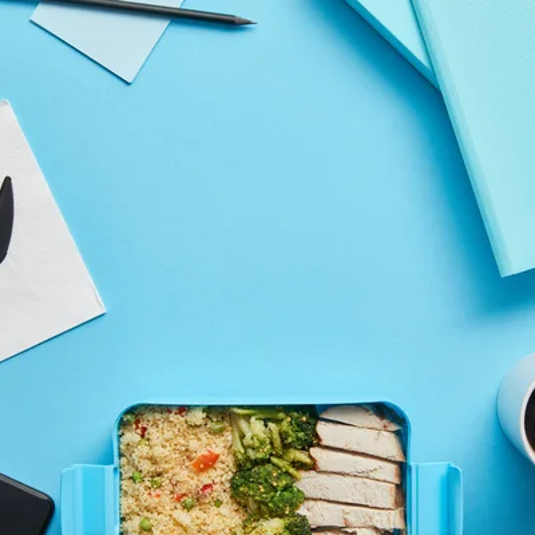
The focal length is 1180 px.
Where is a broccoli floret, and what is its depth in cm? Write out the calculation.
Location: (266, 491)
Edge pixels: (232, 482), (302, 502)
Size in the image = sqrt((302 - 232)^2 + (502 - 482)^2) = 73 px
Real size: about 4.8 cm
Depth = focal length * real size / size in the image = 1180 * 4.8 / 73 = 77.6 cm
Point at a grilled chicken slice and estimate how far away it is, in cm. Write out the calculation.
Location: (352, 515)
Edge pixels: (300, 511), (404, 520)
Size in the image = sqrt((404 - 300)^2 + (520 - 511)^2) = 104 px
Real size: about 6.9 cm
Depth = focal length * real size / size in the image = 1180 * 6.9 / 104 = 78.3 cm
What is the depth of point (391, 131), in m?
0.828
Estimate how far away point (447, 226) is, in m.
0.829
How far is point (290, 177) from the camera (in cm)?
82.6
